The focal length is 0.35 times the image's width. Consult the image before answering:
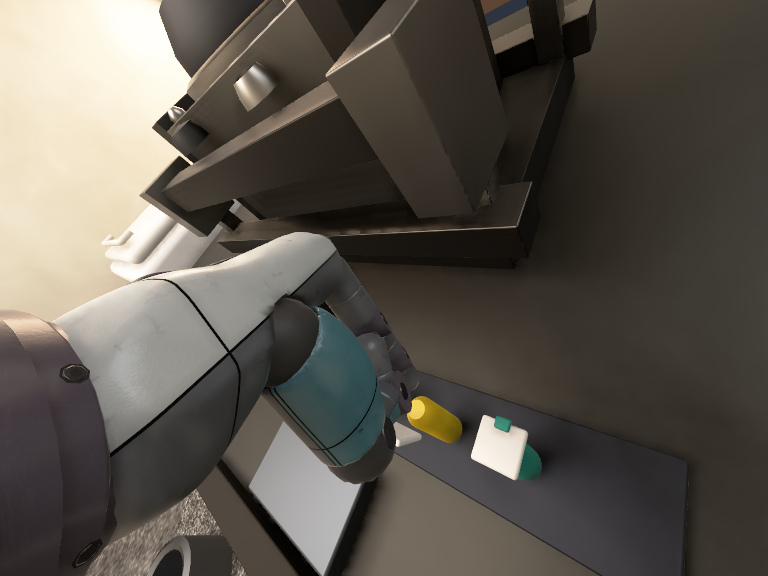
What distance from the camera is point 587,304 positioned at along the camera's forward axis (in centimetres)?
29.7

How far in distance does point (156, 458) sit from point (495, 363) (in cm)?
30.8

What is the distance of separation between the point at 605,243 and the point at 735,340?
0.436ft

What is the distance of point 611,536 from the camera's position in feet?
0.66

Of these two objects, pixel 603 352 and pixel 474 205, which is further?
pixel 603 352

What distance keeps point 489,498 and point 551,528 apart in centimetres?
4.6

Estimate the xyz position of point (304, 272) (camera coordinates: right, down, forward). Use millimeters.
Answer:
(-31, -6, 114)

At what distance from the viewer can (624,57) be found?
46.5 cm

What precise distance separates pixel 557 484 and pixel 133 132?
2498 millimetres

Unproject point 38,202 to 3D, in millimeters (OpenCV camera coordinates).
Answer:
(-1782, -441, 1525)

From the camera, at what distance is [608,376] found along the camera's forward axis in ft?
0.84

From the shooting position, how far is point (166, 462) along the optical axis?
6.0cm

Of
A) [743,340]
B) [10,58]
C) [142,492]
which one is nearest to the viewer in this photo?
[142,492]

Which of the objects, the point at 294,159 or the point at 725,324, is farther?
the point at 294,159

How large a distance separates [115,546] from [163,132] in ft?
7.36

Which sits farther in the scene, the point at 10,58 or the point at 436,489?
the point at 10,58

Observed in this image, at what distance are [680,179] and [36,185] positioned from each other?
245.1 cm

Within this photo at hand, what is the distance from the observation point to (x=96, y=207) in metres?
1.68

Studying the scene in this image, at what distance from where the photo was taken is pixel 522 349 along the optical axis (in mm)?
308

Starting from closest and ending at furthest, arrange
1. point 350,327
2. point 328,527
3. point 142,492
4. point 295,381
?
point 142,492 → point 295,381 → point 350,327 → point 328,527

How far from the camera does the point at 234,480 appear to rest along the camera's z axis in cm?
41.3

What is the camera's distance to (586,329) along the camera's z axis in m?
0.29

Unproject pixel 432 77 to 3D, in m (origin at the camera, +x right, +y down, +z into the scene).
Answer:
(0.031, -0.135, 0.189)
